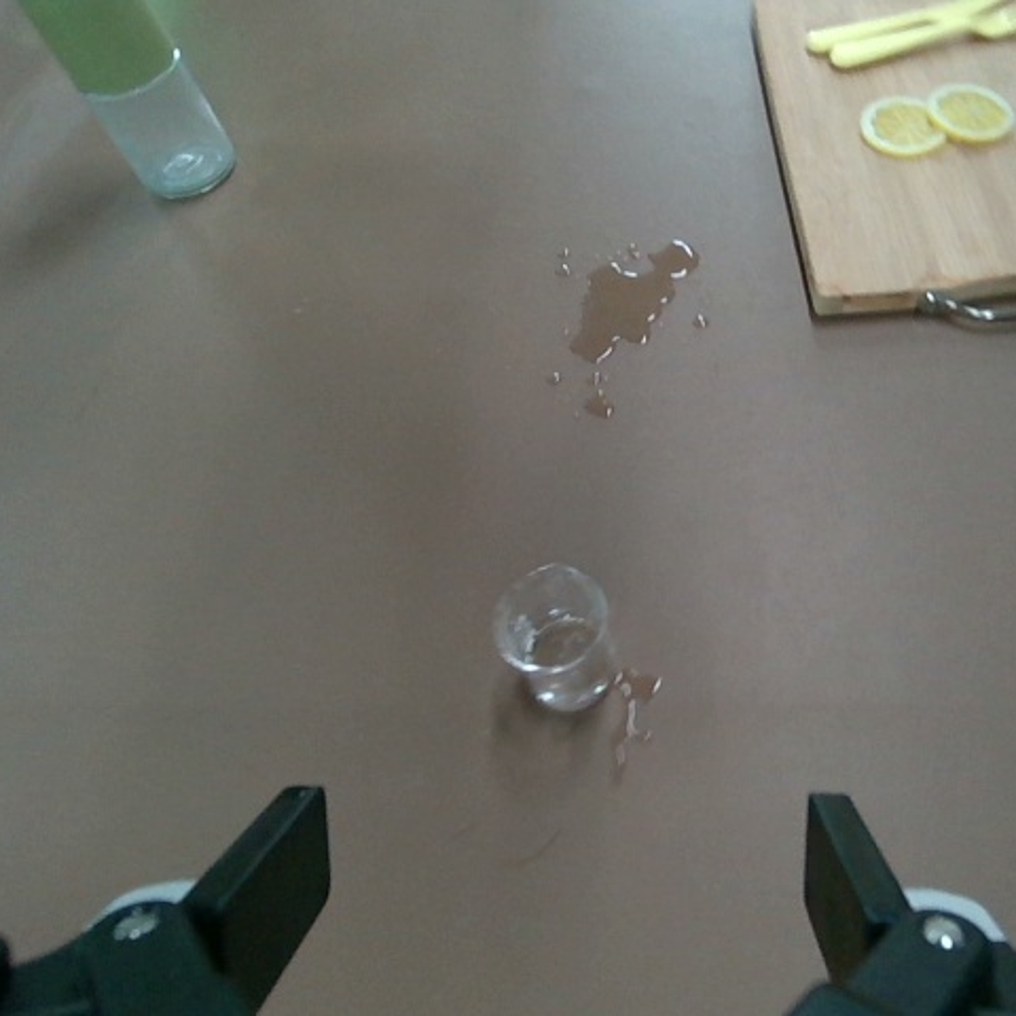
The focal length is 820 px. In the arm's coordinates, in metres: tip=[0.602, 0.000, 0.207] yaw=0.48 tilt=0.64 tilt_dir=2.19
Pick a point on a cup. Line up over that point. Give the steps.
Cup: pixel (549, 625)
Spot straight below the gripper: (652, 894)
Gap right in the picture ≈ -0.047 m
Gap up in the picture ≈ 0.124 m
Picture right, in the arm's axes = (cos(yaw), sin(yaw)) = (cos(0.48), sin(0.48)) = (0.887, 0.462)
Picture up, in the arm's axes = (-sin(yaw), cos(yaw)) = (-0.462, 0.887)
Move = gap right * picture right + gap up * picture up = -0.047 * (0.887, 0.462) + 0.124 * (-0.462, 0.887) = (-0.099, 0.088) m
Goal = tip + move = (0.602, 0.000) + (-0.099, 0.088) = (0.503, 0.088) m
Length of the move = sqrt((-0.099)^2 + 0.088^2) = 0.132 m
Lined up to begin with (within 0.02 m)? 0.132 >= 0.02, so no
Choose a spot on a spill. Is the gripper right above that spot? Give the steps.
Spill: pixel (638, 686)
Spot straight below the gripper: (652, 894)
Gap right in the picture ≈ -0.003 m
Gap up in the picture ≈ 0.091 m
Picture right, in the arm's axes = (cos(yaw), sin(yaw)) = (cos(0.48), sin(0.48)) = (0.887, 0.462)
Picture up, in the arm's axes = (-sin(yaw), cos(yaw)) = (-0.462, 0.887)
Move = gap right * picture right + gap up * picture up = -0.003 * (0.887, 0.462) + 0.091 * (-0.462, 0.887) = (-0.045, 0.079) m
Goal = tip + move = (0.602, 0.000) + (-0.045, 0.079) = (0.557, 0.079) m
Length of the move = sqrt((-0.045)^2 + 0.079^2) = 0.091 m
Lined up (within 0.02 m)? 0.091 >= 0.02, so no
